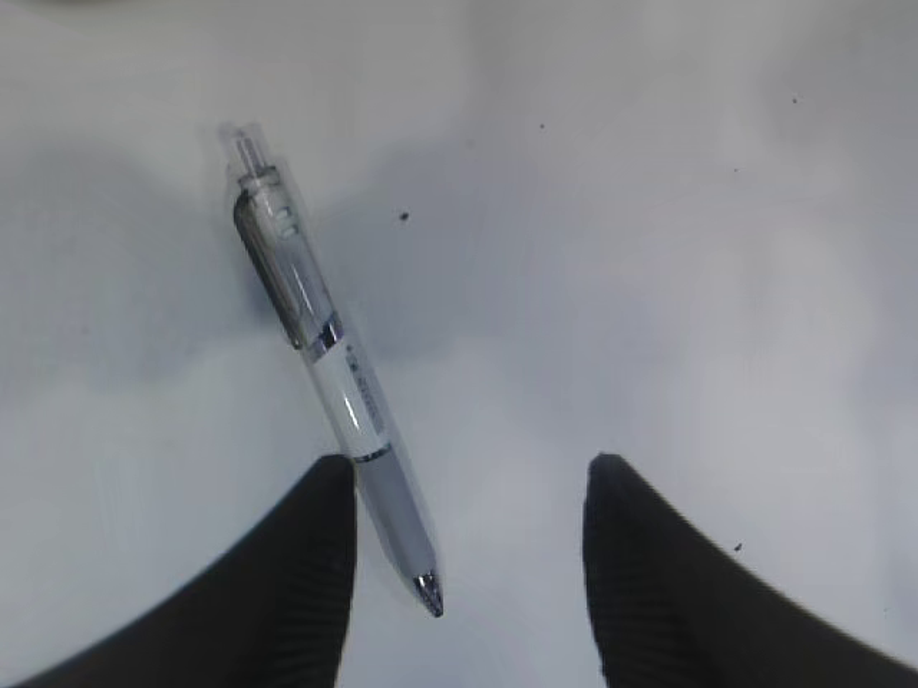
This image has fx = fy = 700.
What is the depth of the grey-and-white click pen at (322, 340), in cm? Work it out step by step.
Actual size ≈ 14.9 cm
Opposite edges: (227, 132), (442, 601)
Size in the image = √((442 − 227)² + (601 − 132)²) = 516 px
Depth = focal length × actual size / size in the image = 700 × 14.9 / 516 = 20.2 cm
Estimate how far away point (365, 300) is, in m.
0.20
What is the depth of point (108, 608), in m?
0.18
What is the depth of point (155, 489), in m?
0.19
